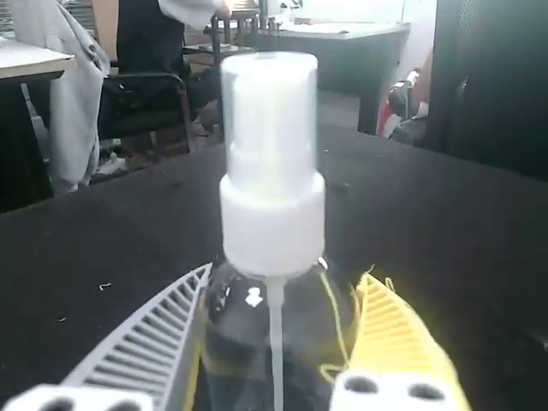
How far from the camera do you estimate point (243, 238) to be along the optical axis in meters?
0.09

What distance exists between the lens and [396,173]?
1.232 ft

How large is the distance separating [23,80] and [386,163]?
1.04m

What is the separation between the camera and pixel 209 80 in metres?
1.77

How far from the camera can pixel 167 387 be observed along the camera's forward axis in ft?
0.27

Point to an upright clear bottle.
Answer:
(257,342)

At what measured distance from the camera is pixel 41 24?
4.138 feet

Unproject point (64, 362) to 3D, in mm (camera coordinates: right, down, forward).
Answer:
(-98, 80, 192)

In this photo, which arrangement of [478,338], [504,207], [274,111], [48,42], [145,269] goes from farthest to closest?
[48,42]
[504,207]
[145,269]
[478,338]
[274,111]

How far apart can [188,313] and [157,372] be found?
1.9 cm

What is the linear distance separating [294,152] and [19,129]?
1219 mm

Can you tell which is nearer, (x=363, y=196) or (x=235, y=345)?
(x=235, y=345)

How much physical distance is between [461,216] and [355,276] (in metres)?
0.12

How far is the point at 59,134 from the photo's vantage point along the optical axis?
1330 millimetres

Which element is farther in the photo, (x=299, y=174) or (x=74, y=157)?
(x=74, y=157)

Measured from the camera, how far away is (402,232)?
11.36 inches

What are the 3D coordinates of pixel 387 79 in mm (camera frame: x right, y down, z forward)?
(658, -648, 2090)

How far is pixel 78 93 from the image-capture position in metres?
1.33
